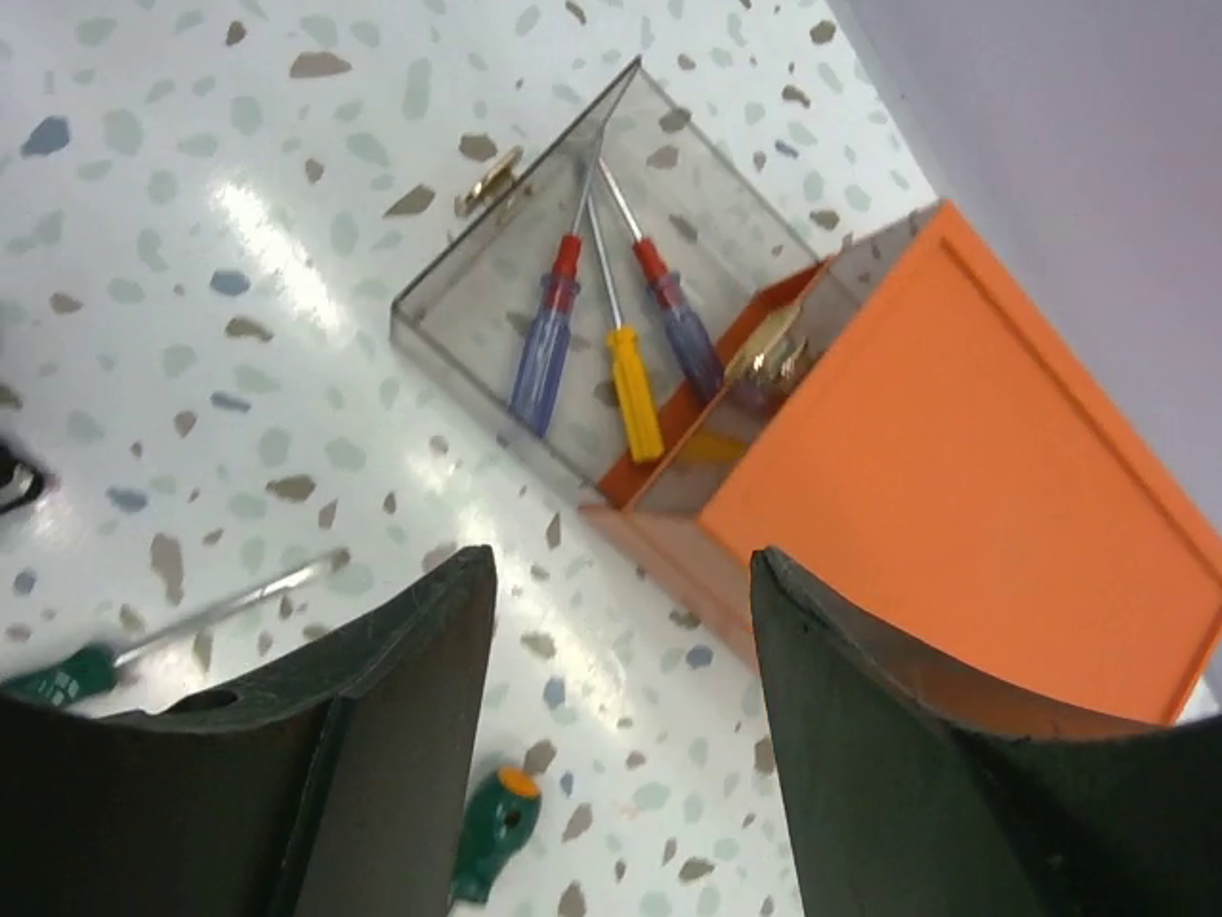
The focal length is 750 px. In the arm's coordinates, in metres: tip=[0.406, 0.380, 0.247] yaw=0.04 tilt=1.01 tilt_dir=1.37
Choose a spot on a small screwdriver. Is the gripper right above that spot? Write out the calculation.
Small screwdriver: at (638, 411)
Spot straight below the gripper: (453, 545)
Offset right in the picture ≈ 0.085 m
Offset up in the picture ≈ 0.067 m
Picture right, in the arm's axes = (cos(yaw), sin(yaw)) = (cos(0.04), sin(0.04)) = (0.999, 0.040)
Picture up, in the arm's axes = (-sin(yaw), cos(yaw)) = (-0.040, 0.999)
Move = offset right × picture right + offset up × picture up = 0.085 × (0.999, 0.040) + 0.067 × (-0.040, 0.999) = (0.082, 0.070) m
Target = tip + move = (0.406, 0.380) + (0.082, 0.070) = (0.488, 0.450) m
Length of the move = √(0.082² + 0.070²) = 0.108 m
Lined up (within 0.02 m)? 0.108 ≥ 0.02, so no
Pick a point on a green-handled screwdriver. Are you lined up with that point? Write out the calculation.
Green-handled screwdriver: at (90, 669)
Spot straight below the gripper: (453, 545)
Offset right in the picture ≈ -0.144 m
Offset up in the picture ≈ -0.049 m
Picture right, in the arm's axes = (cos(yaw), sin(yaw)) = (cos(0.04), sin(0.04)) = (0.999, 0.040)
Picture up, in the arm's axes = (-sin(yaw), cos(yaw)) = (-0.040, 0.999)
Move = offset right × picture right + offset up × picture up = -0.144 × (0.999, 0.040) + (-0.049) × (-0.040, 0.999) = (-0.142, -0.055) m
Target = tip + move = (0.406, 0.380) + (-0.142, -0.055) = (0.264, 0.325) m
Length of the move = √((-0.142)² + (-0.055)²) = 0.152 m
Lined up (within 0.02 m)? 0.152 ≥ 0.02, so no
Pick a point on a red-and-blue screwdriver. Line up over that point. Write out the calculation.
Red-and-blue screwdriver: at (541, 367)
Spot straight below the gripper: (453, 545)
Offset right in the picture ≈ 0.035 m
Offset up in the picture ≈ 0.086 m
Picture right, in the arm's axes = (cos(yaw), sin(yaw)) = (cos(0.04), sin(0.04)) = (0.999, 0.040)
Picture up, in the arm's axes = (-sin(yaw), cos(yaw)) = (-0.040, 0.999)
Move = offset right × picture right + offset up × picture up = 0.035 × (0.999, 0.040) + 0.086 × (-0.040, 0.999) = (0.032, 0.087) m
Target = tip + move = (0.406, 0.380) + (0.032, 0.087) = (0.438, 0.467) m
Length of the move = √(0.032² + 0.087²) = 0.093 m
Lined up to begin with (within 0.02 m)? 0.093 ≥ 0.02, so no
